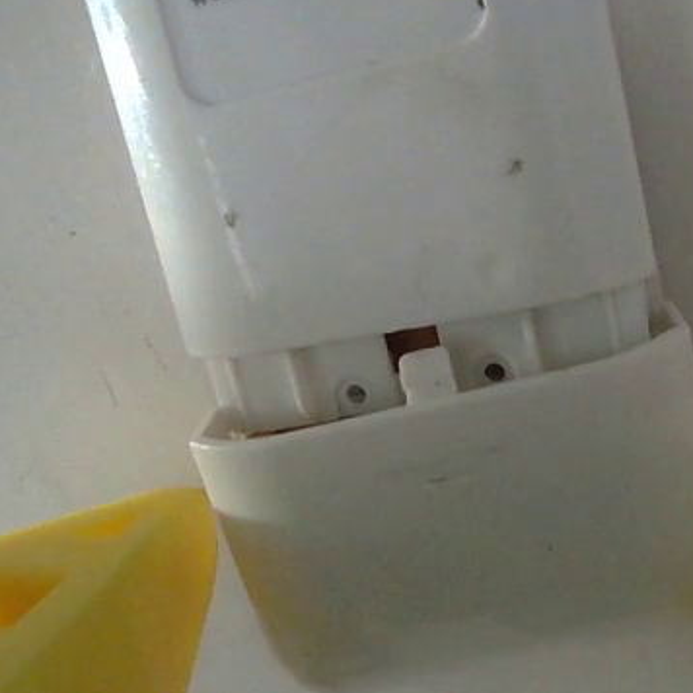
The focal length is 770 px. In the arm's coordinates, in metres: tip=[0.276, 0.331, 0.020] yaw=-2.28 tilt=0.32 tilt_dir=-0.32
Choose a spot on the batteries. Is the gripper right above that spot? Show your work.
Batteries: at (413, 343)
Going straight down, the gripper lands at: (472, 528)
Offset right in the image ≈ -0.005 m
Offset up in the image ≈ 0.026 m
Image right, in the arm's axes = (cos(yaw), sin(yaw)) = (cos(-2.28), sin(-2.28)) = (-0.651, -0.759)
Image up, in the arm's axes = (-sin(yaw), cos(yaw)) = (0.759, -0.651)
Move = offset right × image right + offset up × image up = -0.005 × (-0.651, -0.759) + 0.026 × (0.759, -0.651) = (0.023, -0.013) m
Goal = tip + move = (0.276, 0.331) + (0.023, -0.013) = (0.299, 0.318) m
Distance to move = √(0.023² + (-0.013)²) = 0.026 m
Lined up (within 0.02 m)? 0.026 ≥ 0.02, so no
